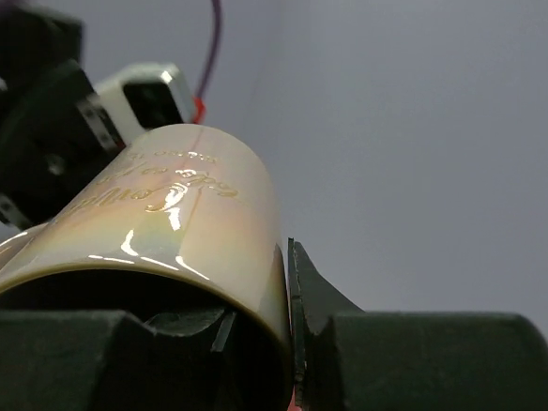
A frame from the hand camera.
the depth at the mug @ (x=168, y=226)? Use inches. 4 inches.
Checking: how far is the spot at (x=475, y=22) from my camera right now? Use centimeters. The depth is 50 centimeters.
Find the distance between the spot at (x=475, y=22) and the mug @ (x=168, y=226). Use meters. Just about 0.57 meters.
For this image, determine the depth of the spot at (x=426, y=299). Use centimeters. About 57 centimeters.
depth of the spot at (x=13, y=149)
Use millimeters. Roughly 209 millimeters from the viewpoint.
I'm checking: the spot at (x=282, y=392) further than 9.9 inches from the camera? no
